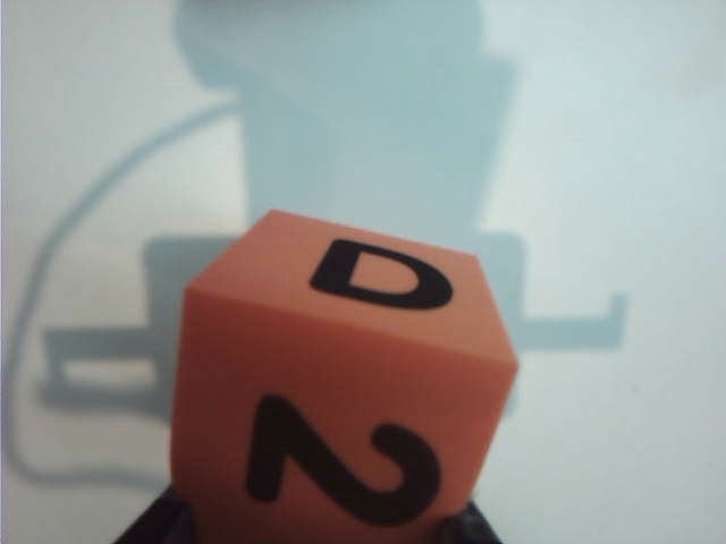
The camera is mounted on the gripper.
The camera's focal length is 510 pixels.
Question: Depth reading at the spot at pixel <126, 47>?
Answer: 14.7 cm

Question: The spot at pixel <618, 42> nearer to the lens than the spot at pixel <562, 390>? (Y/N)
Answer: Y

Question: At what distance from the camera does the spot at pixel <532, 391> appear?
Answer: 17.9 cm

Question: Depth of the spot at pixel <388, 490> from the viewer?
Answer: 8.3 cm

